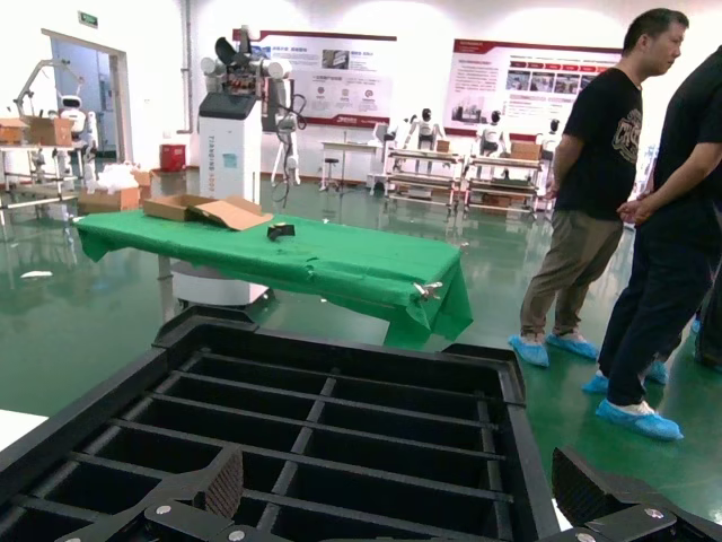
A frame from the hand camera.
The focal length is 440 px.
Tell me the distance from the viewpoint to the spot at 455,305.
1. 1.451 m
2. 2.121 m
1
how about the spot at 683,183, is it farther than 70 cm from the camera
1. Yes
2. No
1
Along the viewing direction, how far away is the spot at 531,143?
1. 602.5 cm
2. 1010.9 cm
1
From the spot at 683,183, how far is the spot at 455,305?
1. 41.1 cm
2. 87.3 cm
2
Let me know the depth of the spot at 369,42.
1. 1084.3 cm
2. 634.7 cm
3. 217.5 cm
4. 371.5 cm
2
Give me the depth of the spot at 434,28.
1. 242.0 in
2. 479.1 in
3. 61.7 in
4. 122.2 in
1
